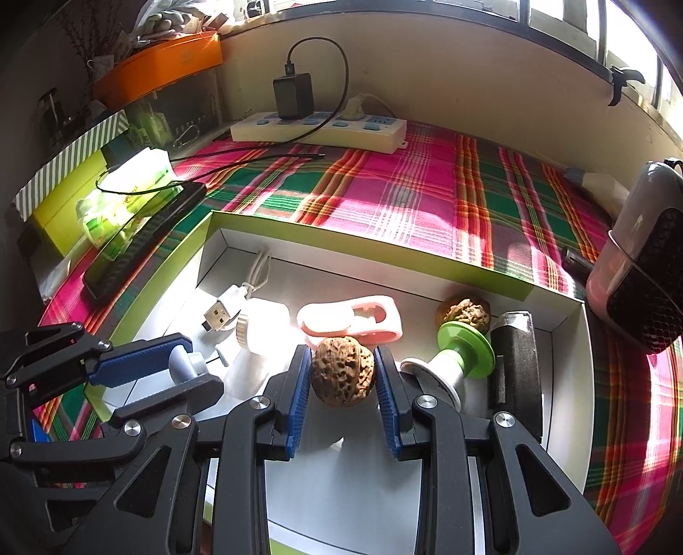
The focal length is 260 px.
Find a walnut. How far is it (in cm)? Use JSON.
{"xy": [342, 370], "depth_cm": 10.1}
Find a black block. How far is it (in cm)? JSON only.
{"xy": [515, 363], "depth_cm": 9.5}
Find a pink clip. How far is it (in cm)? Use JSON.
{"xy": [354, 319], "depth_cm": 12.2}
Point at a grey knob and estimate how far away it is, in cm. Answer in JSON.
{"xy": [182, 363], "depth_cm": 10.0}
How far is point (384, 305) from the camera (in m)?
0.124
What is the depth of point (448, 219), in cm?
19.5
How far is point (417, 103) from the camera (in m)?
0.322
